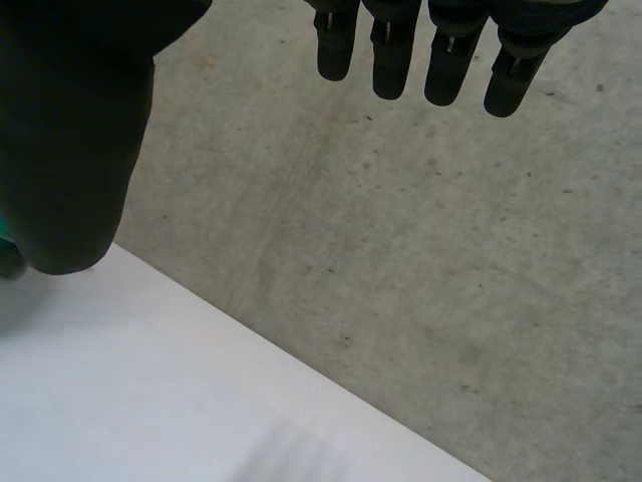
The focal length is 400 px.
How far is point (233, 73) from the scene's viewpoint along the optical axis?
0.731 m

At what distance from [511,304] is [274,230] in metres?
0.406

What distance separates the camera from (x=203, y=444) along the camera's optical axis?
1.320 ft

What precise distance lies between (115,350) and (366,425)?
1.213ft

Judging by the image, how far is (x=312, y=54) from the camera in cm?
68.7

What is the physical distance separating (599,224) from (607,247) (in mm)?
35

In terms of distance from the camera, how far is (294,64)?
0.697 m

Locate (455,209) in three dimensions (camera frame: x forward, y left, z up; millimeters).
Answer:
(623, -218, 45)

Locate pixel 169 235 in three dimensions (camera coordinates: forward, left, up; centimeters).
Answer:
(77.4, 29.1, 0.5)

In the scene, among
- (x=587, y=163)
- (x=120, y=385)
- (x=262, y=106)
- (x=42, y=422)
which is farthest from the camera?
(x=262, y=106)

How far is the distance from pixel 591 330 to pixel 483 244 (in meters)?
0.195

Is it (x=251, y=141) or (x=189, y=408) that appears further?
(x=251, y=141)

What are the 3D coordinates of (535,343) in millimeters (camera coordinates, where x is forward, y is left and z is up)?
(593, -329, -160)

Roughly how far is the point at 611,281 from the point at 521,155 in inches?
8.79

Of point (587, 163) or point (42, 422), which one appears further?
point (587, 163)

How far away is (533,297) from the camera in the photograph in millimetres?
593

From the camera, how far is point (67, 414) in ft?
1.185

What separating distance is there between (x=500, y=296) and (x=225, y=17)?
0.689 meters

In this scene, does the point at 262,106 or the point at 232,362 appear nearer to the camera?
the point at 232,362

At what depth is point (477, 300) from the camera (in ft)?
2.020

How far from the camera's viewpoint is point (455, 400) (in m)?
0.626

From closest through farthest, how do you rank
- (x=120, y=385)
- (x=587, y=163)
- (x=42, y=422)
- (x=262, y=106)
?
(x=42, y=422) → (x=120, y=385) → (x=587, y=163) → (x=262, y=106)

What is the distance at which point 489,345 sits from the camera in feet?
2.007
